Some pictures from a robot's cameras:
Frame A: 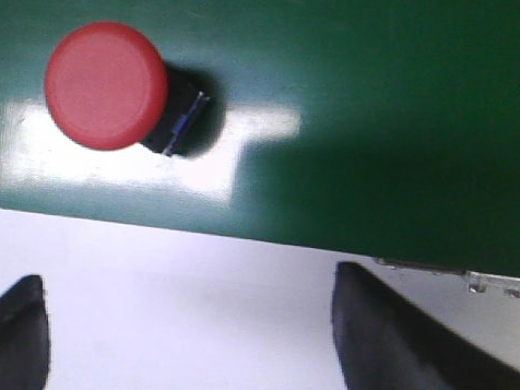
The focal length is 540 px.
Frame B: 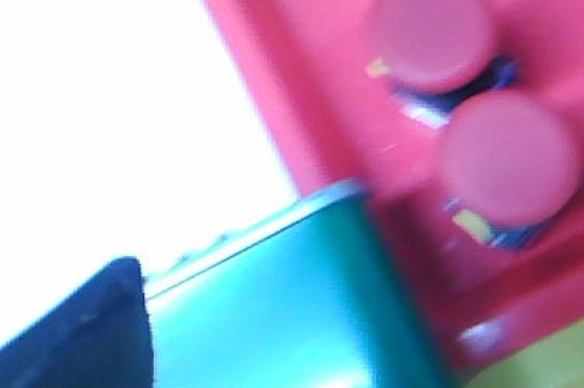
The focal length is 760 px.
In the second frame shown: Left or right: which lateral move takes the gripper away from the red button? Left
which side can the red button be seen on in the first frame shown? Left
